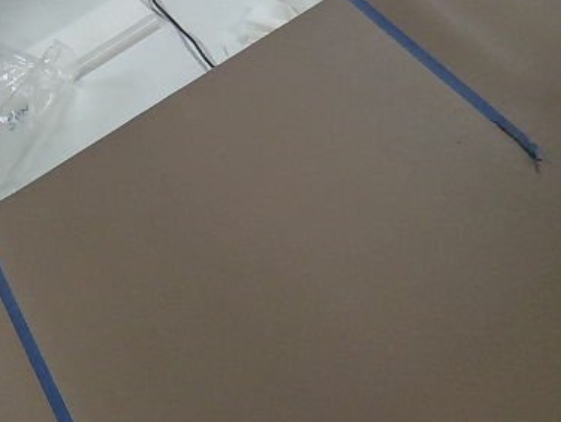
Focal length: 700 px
The image puts the spot at (273, 304) at a depth of 0.516 meters.
The estimated depth of the spot at (15, 2) from the camera is 0.859 meters.
The depth of the spot at (560, 371) is 0.474 meters.
Between the spot at (15, 2) and the spot at (183, 154), the distance is 0.432 meters.
In this image, the depth of the spot at (355, 219) is roughly 0.543 meters.
The distance separating the spot at (273, 304) and the spot at (355, 219) is roughly 0.092 meters.
